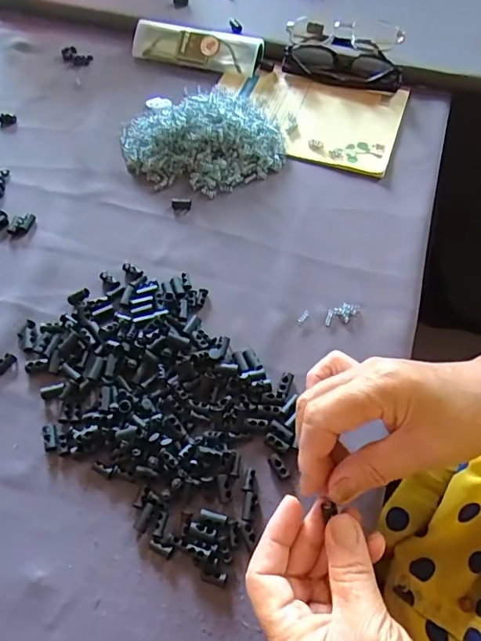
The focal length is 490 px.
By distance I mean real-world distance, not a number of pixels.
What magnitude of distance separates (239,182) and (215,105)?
0.09 metres

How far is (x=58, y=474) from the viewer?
0.35m

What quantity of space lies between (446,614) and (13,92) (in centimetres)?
67.6

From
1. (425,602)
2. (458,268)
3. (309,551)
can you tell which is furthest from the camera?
(458,268)

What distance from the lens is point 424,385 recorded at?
266 millimetres

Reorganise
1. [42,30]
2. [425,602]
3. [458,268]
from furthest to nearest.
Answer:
[458,268] > [42,30] > [425,602]

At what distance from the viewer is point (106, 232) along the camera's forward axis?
467 mm

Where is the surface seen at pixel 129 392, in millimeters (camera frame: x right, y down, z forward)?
(-84, 55, 372)

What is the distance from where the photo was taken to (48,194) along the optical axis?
494mm

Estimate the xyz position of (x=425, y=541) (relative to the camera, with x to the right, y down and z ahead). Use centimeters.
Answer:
(14.2, 16.9, 37.7)

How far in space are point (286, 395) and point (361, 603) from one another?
154mm

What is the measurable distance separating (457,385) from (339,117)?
1.234ft

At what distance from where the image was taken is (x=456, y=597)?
1.218 ft

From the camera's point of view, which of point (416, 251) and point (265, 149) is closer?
point (416, 251)

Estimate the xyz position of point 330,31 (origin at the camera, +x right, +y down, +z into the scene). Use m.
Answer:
(0.104, -0.336, 0.575)

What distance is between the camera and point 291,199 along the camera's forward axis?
483 mm

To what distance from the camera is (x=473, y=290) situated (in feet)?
2.75

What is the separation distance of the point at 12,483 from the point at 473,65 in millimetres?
836

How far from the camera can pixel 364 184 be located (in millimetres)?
490

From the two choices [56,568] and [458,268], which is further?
[458,268]

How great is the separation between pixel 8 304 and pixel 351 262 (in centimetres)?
30.2

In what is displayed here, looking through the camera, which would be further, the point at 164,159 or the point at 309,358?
the point at 164,159

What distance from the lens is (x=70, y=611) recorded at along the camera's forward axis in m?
0.31
